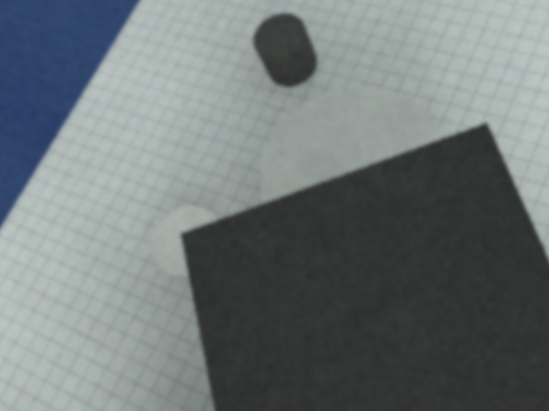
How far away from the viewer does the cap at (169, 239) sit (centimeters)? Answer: About 35.4 cm
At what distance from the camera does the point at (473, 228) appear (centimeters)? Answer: About 23.5 cm
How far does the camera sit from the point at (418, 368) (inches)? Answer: About 8.7 in
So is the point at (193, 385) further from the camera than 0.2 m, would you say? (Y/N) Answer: Y
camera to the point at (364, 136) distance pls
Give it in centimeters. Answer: About 35.5 cm
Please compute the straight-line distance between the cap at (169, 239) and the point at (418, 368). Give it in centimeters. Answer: About 16.8 cm
